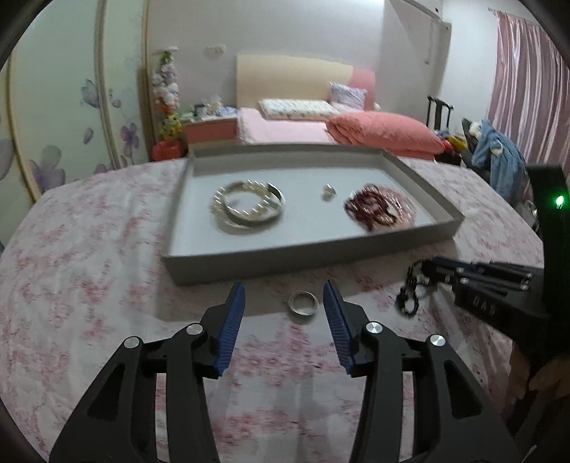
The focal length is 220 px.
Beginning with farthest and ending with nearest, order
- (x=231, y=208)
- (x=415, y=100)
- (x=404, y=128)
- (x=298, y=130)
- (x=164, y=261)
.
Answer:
(x=415, y=100) → (x=298, y=130) → (x=404, y=128) → (x=231, y=208) → (x=164, y=261)

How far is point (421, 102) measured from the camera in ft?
7.100

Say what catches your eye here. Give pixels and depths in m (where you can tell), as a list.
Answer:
- silver ring [303, 303]
- tray [249, 265]: 0.158 m

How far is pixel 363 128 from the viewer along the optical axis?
1.055 meters

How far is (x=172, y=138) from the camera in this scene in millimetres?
1678

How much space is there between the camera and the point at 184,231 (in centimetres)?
20.1

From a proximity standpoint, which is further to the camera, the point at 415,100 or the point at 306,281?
the point at 415,100

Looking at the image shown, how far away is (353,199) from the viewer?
248mm

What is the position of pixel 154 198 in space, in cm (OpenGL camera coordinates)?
(-16.6, 4.1, -24.4)

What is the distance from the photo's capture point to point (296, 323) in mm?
145

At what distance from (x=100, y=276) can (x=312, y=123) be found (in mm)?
1750

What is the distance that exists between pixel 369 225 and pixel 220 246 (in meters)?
0.152

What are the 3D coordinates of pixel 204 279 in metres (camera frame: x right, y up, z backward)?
(-0.062, -0.037, -0.159)

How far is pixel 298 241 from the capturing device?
0.205m

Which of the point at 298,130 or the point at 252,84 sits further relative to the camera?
the point at 252,84

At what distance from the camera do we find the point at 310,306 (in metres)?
0.155

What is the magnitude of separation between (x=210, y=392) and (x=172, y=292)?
8.3 cm

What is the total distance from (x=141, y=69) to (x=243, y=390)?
7.454 ft
